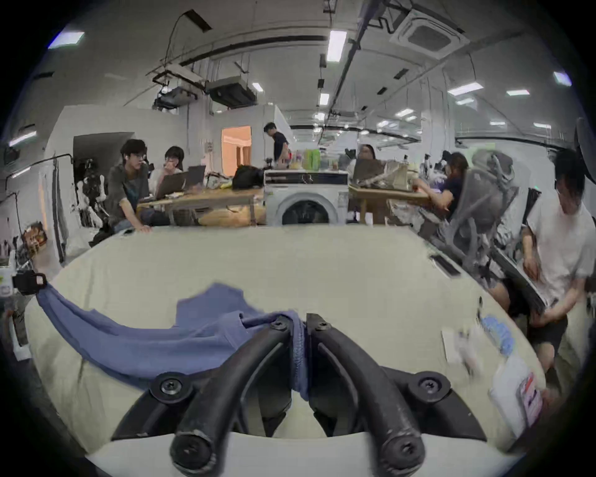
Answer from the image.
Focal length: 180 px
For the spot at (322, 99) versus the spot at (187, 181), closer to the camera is the spot at (187, 181).
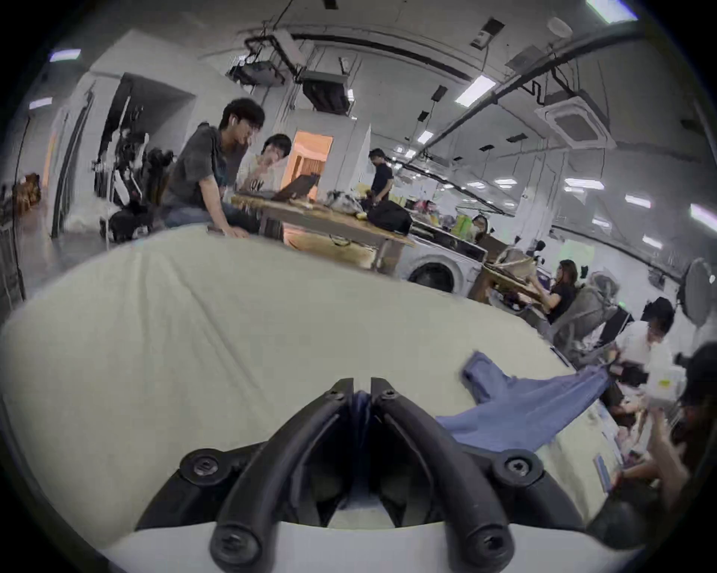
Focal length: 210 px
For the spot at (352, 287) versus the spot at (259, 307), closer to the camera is the spot at (259, 307).
